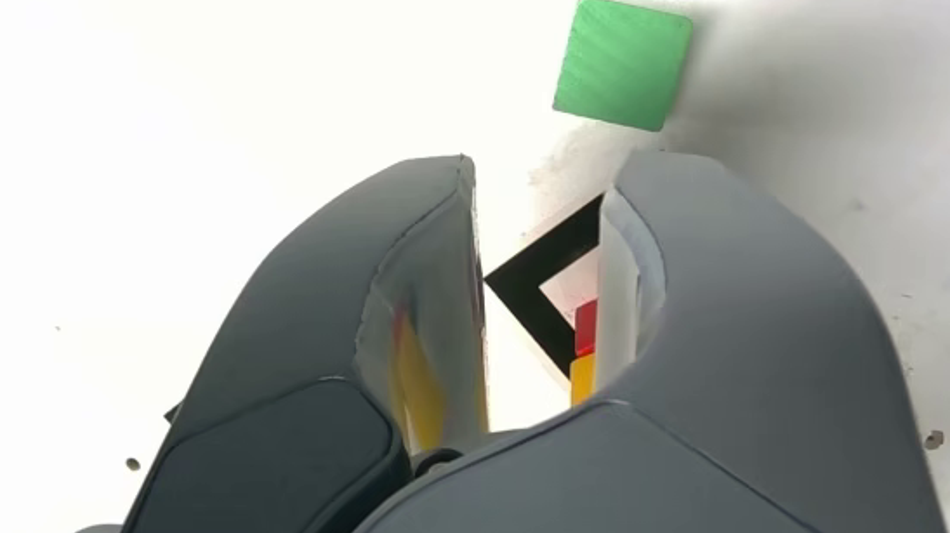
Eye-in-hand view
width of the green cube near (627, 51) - 4.0 centimetres.
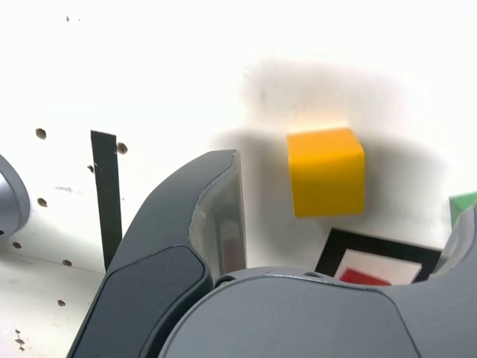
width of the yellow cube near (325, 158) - 4.0 centimetres.
